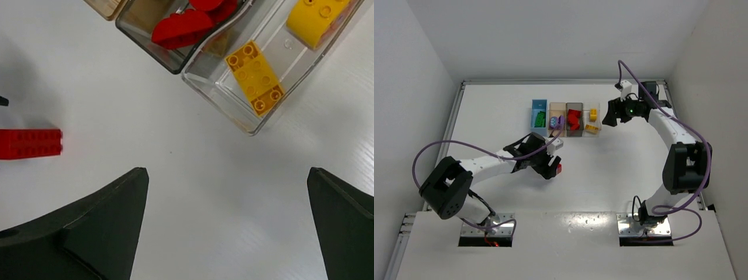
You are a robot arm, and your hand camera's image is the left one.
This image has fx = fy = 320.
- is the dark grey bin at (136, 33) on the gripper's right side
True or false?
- False.
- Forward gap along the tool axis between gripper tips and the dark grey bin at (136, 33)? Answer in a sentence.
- The forward offset of the dark grey bin at (136, 33) from the gripper's fingertips along the gripper's axis is 17.3 centimeters.
